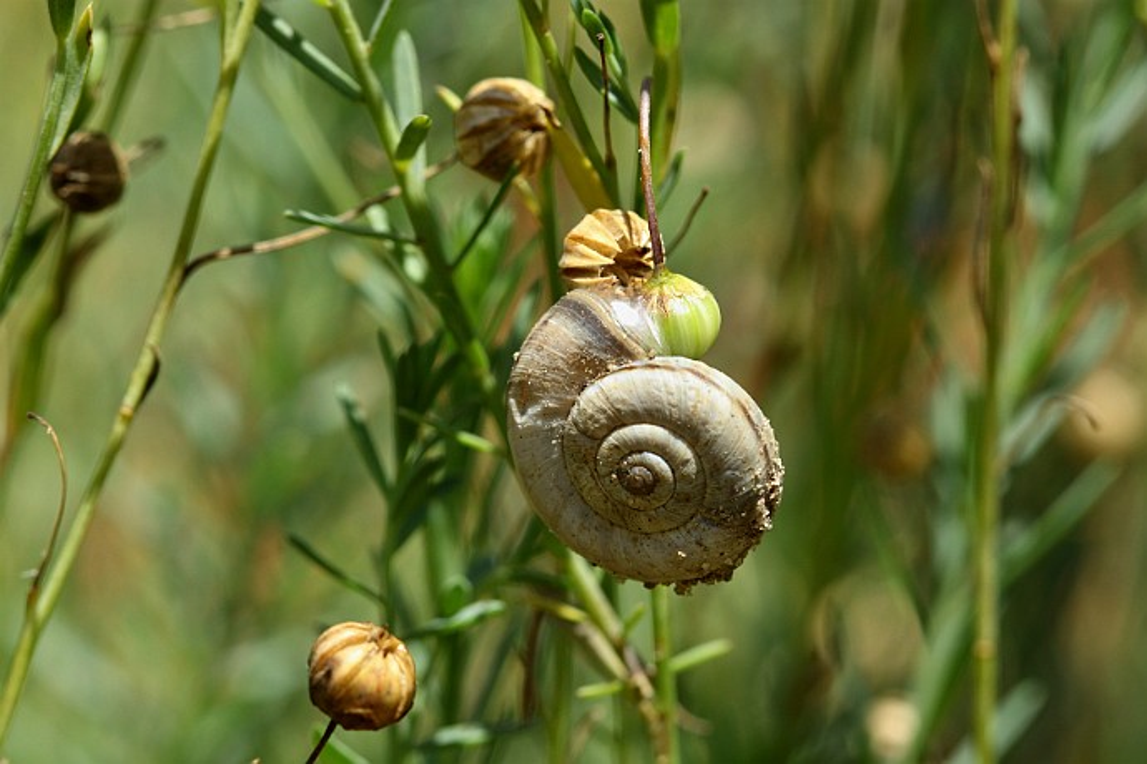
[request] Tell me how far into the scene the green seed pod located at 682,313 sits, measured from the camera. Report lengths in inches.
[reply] 5.7 inches
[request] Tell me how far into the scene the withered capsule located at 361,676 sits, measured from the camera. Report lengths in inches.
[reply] 5.8 inches
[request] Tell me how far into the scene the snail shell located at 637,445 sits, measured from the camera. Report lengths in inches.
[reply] 5.7 inches
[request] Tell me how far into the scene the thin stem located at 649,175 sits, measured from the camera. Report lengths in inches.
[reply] 5.7 inches
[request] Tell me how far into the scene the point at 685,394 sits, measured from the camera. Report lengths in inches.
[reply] 5.6 inches
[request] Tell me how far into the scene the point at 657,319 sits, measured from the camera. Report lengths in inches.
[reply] 5.8 inches
